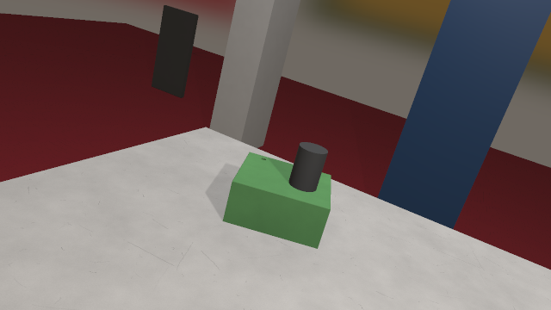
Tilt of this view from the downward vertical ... 70 deg
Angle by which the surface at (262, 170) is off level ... 0 deg
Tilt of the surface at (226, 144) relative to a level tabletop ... 0 deg
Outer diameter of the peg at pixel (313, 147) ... 3.2 cm
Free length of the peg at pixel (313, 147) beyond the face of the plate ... 4.5 cm
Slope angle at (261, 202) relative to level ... 90 deg
